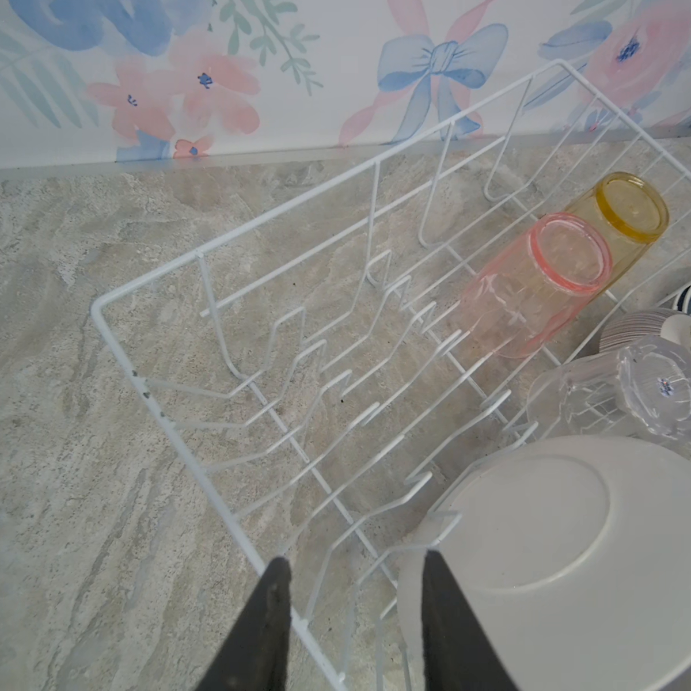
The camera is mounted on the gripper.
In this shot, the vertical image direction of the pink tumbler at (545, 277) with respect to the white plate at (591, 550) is up.
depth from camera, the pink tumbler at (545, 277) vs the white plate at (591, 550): farther
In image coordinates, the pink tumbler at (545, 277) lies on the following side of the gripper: right.
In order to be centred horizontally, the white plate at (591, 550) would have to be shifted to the left.
